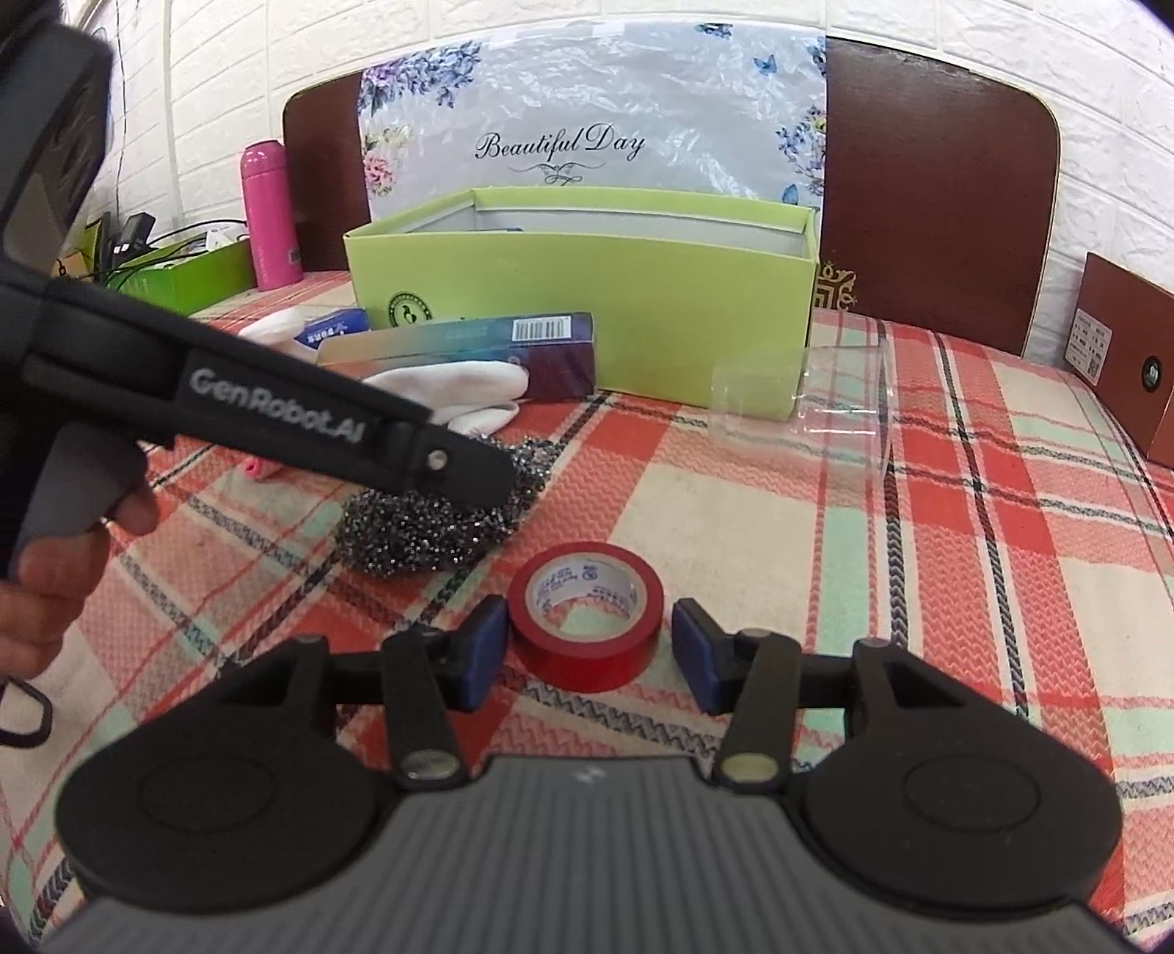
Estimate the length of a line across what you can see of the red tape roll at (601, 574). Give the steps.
Actual size: about 4.1 cm
Edge pixels: (585, 542), (585, 692)
Size in pixels = 692 - 542 = 150 px
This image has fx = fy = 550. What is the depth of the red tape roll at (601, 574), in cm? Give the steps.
Depth = focal length * actual size / size in pixels = 550 * 4.1 / 150 = 15.0 cm
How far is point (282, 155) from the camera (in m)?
0.50
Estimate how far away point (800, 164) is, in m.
0.37
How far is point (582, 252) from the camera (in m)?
0.25
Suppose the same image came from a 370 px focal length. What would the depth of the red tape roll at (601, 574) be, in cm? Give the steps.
Depth = focal length * actual size / size in pixels = 370 * 4.1 / 150 = 10.1 cm
